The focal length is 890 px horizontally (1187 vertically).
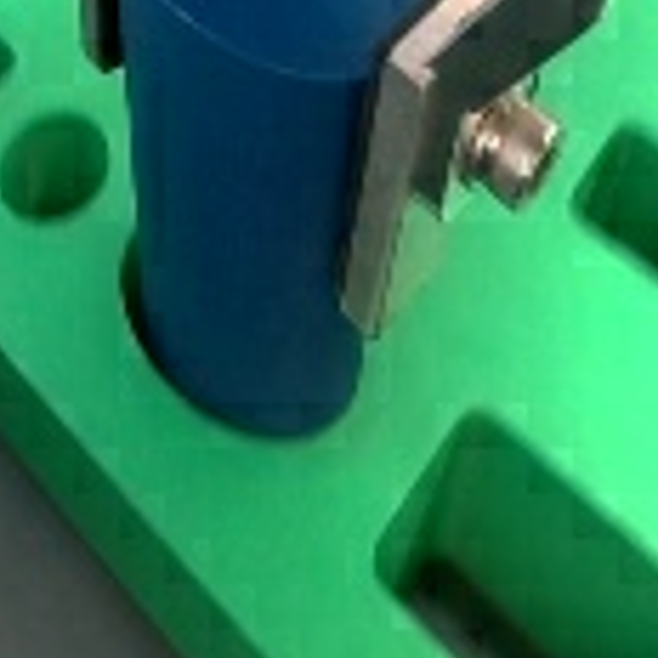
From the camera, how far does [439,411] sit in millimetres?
171

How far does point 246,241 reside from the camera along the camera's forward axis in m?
0.133

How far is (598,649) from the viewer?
0.184 m

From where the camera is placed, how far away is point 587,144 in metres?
0.204

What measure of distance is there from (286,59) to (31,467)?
0.419 feet

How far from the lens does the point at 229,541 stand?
157mm

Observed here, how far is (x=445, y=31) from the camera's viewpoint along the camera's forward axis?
4.40 inches

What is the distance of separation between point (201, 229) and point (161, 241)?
0.012m

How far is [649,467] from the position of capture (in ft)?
0.551

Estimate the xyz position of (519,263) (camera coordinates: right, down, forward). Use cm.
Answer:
(3.8, -1.0, 18.7)

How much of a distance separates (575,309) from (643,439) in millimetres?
23

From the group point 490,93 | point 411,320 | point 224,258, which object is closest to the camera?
point 490,93

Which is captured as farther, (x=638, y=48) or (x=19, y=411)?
(x=638, y=48)

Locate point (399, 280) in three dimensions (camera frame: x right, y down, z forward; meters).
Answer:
(0.010, -0.005, 0.131)

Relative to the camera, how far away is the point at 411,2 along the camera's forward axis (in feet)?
0.408

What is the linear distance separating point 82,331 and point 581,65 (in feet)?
0.404

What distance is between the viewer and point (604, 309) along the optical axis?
0.601ft

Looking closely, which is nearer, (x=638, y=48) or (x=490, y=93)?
(x=490, y=93)

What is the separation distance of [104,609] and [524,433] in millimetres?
98

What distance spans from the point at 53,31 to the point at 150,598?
0.109 meters

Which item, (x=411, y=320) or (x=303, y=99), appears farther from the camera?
(x=411, y=320)

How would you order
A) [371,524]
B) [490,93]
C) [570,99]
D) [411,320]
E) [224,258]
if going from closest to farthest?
[490,93], [224,258], [371,524], [411,320], [570,99]

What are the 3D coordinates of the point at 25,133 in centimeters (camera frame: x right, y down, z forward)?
(-7.2, -3.5, 20.2)
